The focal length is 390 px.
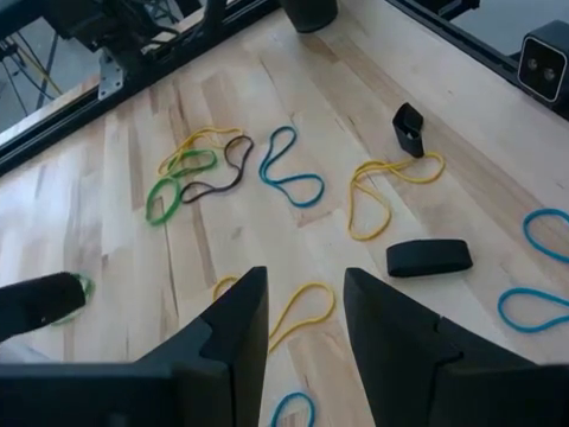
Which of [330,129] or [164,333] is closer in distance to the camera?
[164,333]

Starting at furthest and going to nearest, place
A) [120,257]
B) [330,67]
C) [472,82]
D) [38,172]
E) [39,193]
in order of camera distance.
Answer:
1. [38,172]
2. [39,193]
3. [330,67]
4. [120,257]
5. [472,82]

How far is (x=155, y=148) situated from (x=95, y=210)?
0.371 ft

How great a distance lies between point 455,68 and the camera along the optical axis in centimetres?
38.9

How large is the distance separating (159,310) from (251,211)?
128 millimetres

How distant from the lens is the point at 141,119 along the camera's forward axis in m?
0.58

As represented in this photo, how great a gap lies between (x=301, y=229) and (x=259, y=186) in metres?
0.08

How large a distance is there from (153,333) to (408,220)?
0.24m

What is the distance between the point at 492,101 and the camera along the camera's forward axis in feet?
1.14

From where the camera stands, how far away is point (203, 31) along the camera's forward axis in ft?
2.03

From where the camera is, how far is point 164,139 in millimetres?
522

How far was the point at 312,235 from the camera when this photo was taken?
1.109ft

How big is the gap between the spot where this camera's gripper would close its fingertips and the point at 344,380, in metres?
0.18

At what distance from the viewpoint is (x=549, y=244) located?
0.854ft

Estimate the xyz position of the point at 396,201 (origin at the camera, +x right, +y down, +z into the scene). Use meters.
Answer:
(0.094, -0.010, 0.326)

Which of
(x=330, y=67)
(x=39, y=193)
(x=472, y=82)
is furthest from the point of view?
(x=39, y=193)

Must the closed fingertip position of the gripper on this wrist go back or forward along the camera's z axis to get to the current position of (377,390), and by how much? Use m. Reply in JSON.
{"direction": "back", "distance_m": 0.027}

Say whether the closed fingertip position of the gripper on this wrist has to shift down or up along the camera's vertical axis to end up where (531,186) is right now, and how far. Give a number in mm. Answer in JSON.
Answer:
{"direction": "up", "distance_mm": 40}

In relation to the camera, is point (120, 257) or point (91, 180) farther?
point (91, 180)

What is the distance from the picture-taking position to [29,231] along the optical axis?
52.3cm

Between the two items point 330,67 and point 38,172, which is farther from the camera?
point 38,172

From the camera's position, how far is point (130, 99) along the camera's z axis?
63.3 centimetres

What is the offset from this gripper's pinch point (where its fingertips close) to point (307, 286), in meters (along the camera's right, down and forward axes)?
(0.012, 0.039, 0.201)

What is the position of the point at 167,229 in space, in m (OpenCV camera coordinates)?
(-0.128, 0.018, 0.415)

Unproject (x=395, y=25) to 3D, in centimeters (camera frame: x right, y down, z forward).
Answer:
(13.3, -22.7, 46.8)

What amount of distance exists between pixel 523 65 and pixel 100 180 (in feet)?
1.65

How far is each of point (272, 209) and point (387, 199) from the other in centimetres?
10.9
